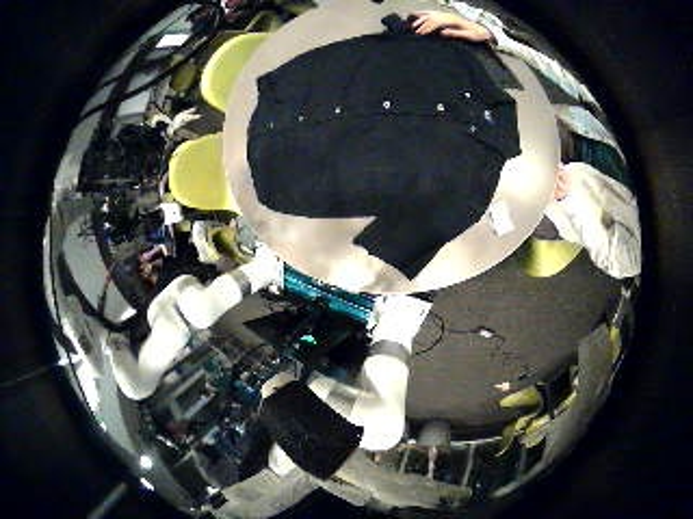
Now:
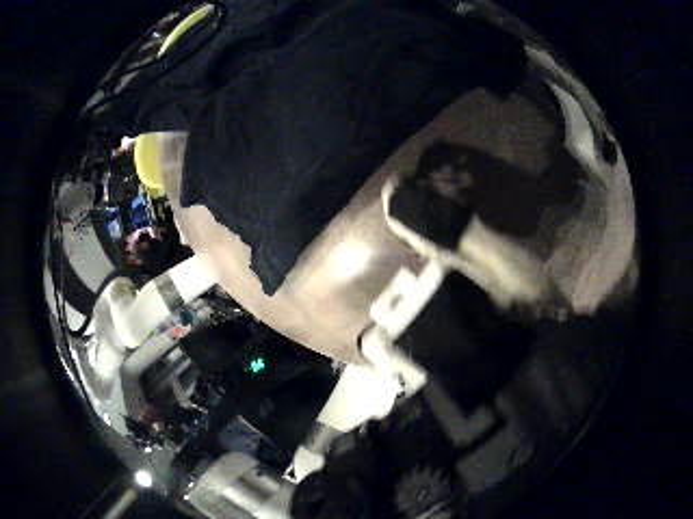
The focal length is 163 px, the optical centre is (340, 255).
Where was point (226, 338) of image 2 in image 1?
[280, 321]
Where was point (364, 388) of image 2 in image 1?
[394, 321]
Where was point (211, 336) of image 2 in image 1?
[267, 320]
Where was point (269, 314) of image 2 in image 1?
[345, 276]
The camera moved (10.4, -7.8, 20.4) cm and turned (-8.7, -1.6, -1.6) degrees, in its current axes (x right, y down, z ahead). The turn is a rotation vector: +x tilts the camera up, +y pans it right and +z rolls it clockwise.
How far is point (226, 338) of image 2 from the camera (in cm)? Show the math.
Match in image 1: (280, 321)
Lens distortion: too large to triangulate
Depth by eye ≈ 34.4 cm
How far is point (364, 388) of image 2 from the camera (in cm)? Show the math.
Match in image 1: (394, 321)
Lens distortion: too large to triangulate
Depth by eye ≈ 18.6 cm
